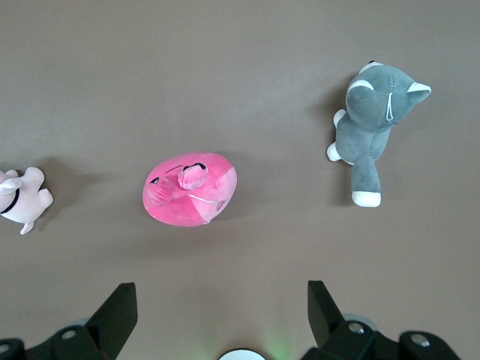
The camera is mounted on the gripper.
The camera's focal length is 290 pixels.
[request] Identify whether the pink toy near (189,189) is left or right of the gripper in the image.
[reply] left
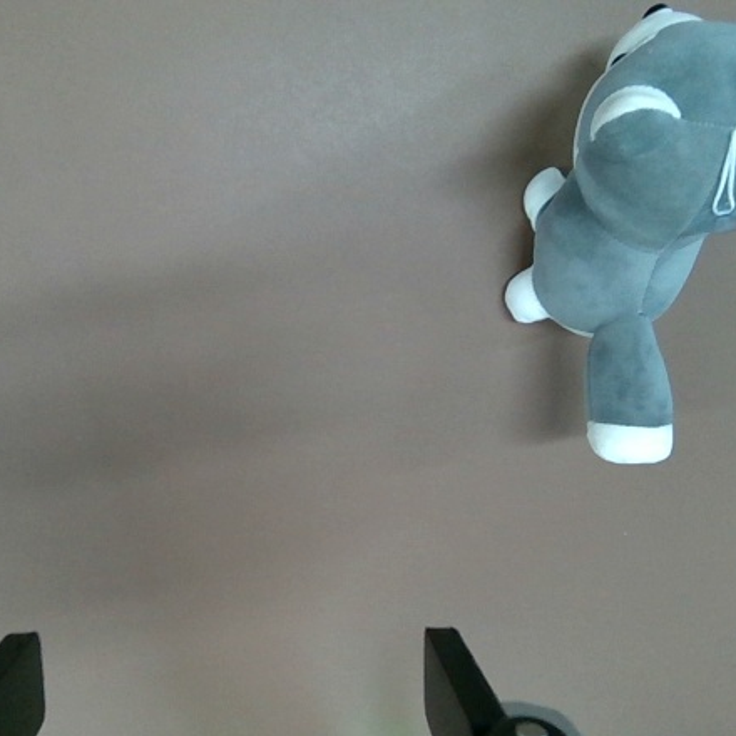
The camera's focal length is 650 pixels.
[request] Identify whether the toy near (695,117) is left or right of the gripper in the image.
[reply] right
